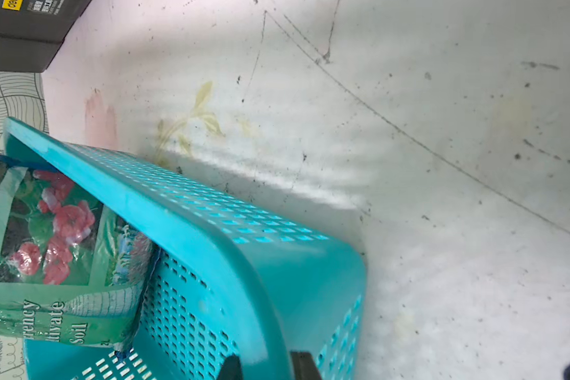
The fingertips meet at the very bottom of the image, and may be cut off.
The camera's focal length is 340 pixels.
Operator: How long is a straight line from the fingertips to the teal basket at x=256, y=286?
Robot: 3.1 cm
